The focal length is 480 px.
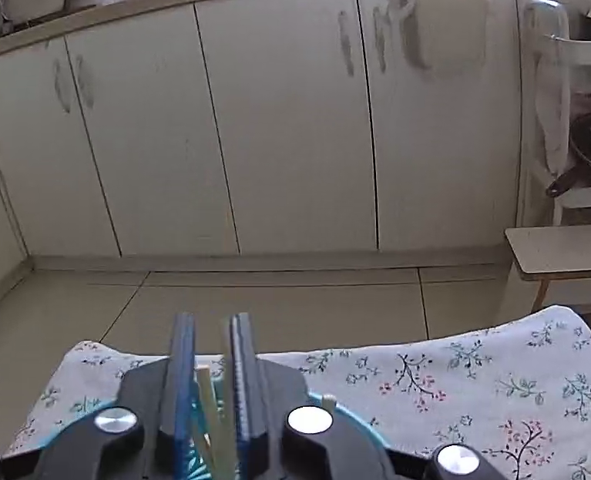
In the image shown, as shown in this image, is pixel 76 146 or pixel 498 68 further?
pixel 76 146

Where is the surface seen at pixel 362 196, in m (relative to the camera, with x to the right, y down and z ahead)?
(0.167, -0.105, 1.163)

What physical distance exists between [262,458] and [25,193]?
147.1 cm

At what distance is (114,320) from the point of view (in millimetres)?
1189

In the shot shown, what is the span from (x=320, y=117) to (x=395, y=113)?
175mm

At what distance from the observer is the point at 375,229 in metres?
1.20

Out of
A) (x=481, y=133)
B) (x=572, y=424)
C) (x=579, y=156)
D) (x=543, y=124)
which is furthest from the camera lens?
(x=481, y=133)

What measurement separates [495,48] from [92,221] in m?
1.18

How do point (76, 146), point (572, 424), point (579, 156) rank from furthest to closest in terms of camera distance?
point (76, 146)
point (579, 156)
point (572, 424)

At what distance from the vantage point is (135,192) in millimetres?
1239

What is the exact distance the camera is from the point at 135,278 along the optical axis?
136.3 cm

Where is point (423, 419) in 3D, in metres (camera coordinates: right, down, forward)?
(0.099, 0.133, 0.329)

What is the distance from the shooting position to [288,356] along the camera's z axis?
1.326ft

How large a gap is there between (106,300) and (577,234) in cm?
120.1

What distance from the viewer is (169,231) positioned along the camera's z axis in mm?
1290

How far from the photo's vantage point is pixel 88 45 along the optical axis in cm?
104.4

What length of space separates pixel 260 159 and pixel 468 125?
1.682 feet

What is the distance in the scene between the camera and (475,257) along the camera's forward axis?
1209 mm

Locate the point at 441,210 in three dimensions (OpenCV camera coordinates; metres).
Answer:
(0.367, -0.069, 1.151)

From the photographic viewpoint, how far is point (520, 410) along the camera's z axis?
1.038 ft

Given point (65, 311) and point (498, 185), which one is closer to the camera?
point (498, 185)

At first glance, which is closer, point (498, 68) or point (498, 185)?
point (498, 68)

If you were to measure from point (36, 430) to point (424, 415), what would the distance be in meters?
0.31
